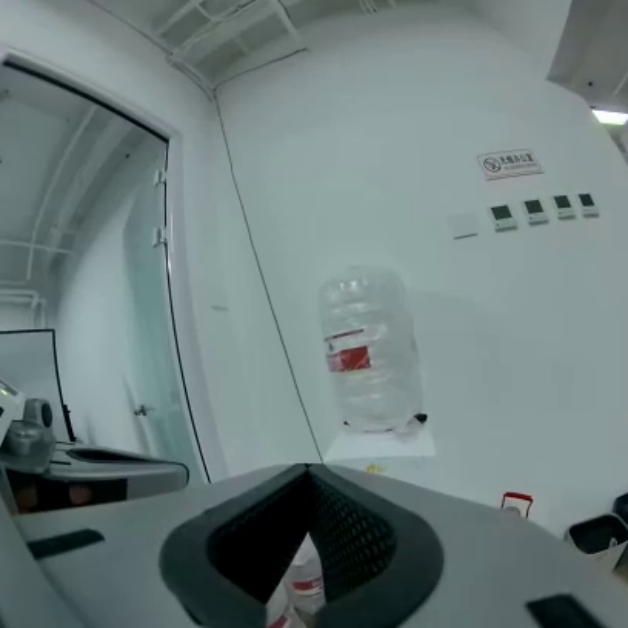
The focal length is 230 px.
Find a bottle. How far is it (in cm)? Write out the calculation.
Pixel: (371, 351)
Edges: (357, 267), (384, 431)
Size in the image = √((384 − 357)² + (431 − 267)²) = 166 px
Actual size ≈ 44.1 cm
Depth = focal length × actual size / size in the image = 230 × 44.1 / 166 = 61.1 cm
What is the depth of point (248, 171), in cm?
94.5
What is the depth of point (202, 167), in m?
0.949
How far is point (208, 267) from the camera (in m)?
0.926
